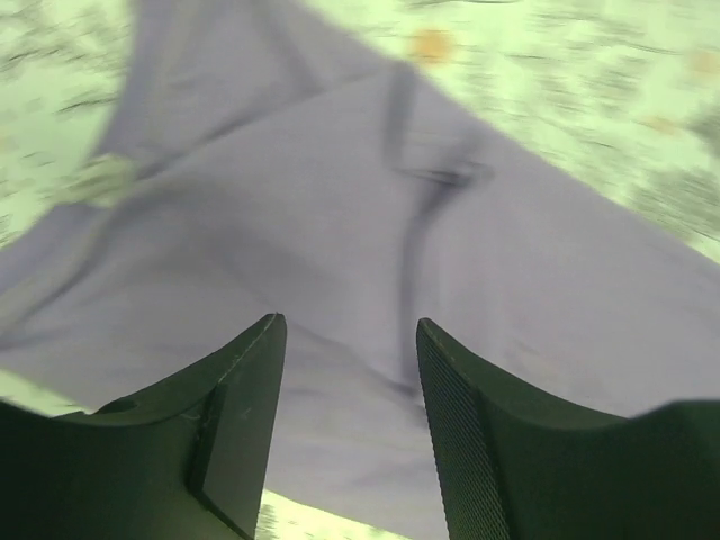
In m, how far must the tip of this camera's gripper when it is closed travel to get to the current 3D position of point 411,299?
0.098

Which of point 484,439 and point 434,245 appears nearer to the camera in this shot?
point 484,439

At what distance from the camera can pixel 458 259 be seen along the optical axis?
0.798 feet

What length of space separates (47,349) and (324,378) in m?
0.137

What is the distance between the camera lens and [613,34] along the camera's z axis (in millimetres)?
244

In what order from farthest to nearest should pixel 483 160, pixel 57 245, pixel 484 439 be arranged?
pixel 483 160 > pixel 57 245 > pixel 484 439

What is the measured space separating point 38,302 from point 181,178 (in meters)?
0.090

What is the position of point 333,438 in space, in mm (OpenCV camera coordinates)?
(-10, 90, 242)

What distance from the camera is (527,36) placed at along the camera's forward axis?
0.236 metres

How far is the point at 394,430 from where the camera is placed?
248mm

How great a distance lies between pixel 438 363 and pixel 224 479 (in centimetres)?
5.3

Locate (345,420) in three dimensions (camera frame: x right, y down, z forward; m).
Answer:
(-0.003, 0.080, 0.243)

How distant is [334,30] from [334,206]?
0.285 feet

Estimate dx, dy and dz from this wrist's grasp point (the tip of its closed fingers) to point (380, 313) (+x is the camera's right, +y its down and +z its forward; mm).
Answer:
(17, 3, 90)

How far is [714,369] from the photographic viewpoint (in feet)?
0.925

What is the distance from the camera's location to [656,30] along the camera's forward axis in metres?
0.249

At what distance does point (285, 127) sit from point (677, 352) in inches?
10.80

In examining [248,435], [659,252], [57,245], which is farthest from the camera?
[659,252]

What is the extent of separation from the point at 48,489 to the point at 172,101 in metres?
0.205

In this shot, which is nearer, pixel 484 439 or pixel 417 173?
pixel 484 439

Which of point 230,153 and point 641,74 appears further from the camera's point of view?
point 641,74

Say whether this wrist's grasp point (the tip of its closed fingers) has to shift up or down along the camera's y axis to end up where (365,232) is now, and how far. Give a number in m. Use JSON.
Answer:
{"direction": "up", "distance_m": 0.040}

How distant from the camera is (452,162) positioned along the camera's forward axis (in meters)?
0.237

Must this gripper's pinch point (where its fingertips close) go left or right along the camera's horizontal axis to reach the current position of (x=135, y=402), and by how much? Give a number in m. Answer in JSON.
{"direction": "left", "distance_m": 0.037}

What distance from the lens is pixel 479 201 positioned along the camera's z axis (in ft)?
0.793

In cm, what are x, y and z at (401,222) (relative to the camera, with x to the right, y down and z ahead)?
(2.7, -2.8, 23.5)

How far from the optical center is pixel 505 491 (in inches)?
2.37
